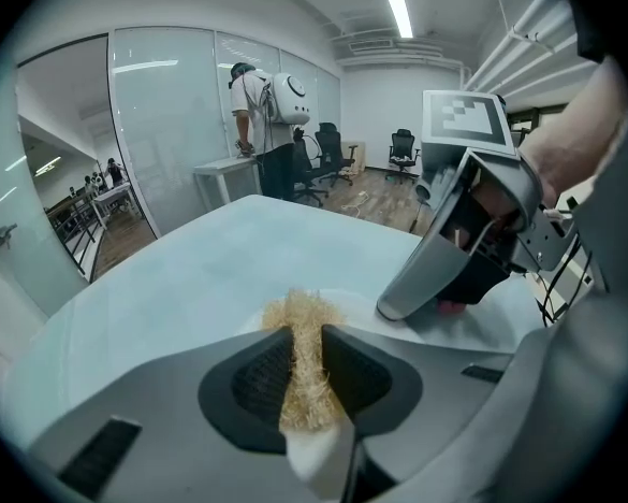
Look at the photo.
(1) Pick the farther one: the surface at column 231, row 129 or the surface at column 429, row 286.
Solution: The surface at column 231, row 129
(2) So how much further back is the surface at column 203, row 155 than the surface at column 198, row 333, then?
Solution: 119.3 centimetres
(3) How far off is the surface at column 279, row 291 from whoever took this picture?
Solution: 15.8 centimetres
